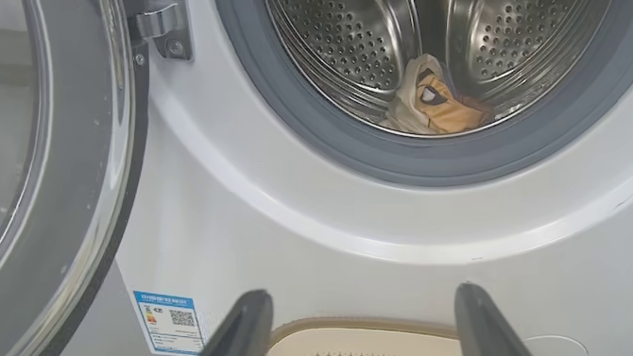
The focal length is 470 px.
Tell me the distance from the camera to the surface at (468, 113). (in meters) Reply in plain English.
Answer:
0.478 meters from the camera.
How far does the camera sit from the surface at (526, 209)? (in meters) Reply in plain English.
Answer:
Estimated at 0.399 meters.
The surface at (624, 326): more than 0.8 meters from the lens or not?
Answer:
Nope
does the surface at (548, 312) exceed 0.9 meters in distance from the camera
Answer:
Nope
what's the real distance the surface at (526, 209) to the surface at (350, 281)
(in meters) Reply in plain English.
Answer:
About 0.181 meters.
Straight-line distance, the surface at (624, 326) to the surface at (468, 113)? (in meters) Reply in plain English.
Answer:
Around 0.278 meters.
